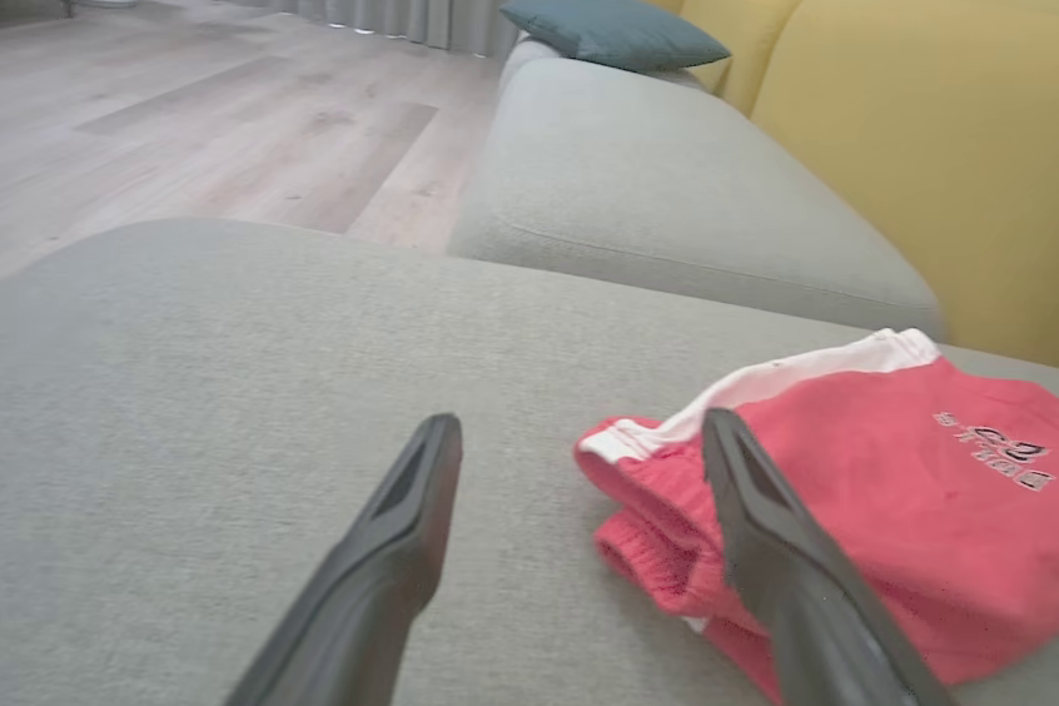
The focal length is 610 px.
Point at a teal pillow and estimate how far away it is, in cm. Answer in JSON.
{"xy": [608, 33], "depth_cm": 151.1}
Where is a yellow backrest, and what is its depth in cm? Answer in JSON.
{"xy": [1028, 149], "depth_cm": 66.1}
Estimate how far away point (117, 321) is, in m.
0.296
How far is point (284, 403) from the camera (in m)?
0.264
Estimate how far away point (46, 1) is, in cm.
239.1
